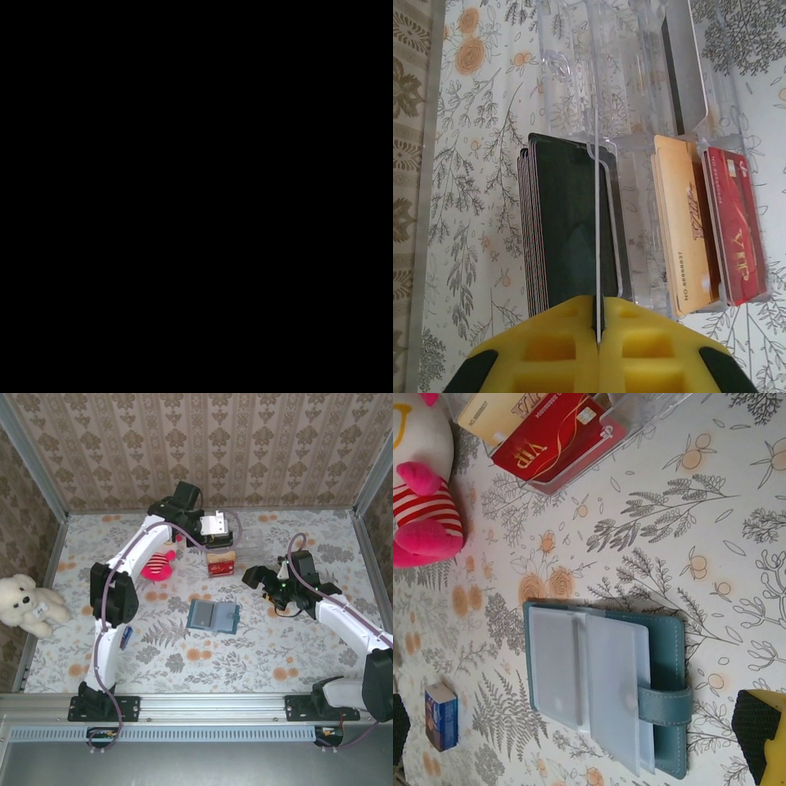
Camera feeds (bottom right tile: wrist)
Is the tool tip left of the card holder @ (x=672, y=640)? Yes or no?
Yes
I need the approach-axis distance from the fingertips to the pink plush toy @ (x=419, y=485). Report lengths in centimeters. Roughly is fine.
27 centimeters
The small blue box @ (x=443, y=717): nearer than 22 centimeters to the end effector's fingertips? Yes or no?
No
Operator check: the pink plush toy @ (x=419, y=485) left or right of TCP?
Left
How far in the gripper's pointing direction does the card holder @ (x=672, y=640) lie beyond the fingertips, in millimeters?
100 millimeters
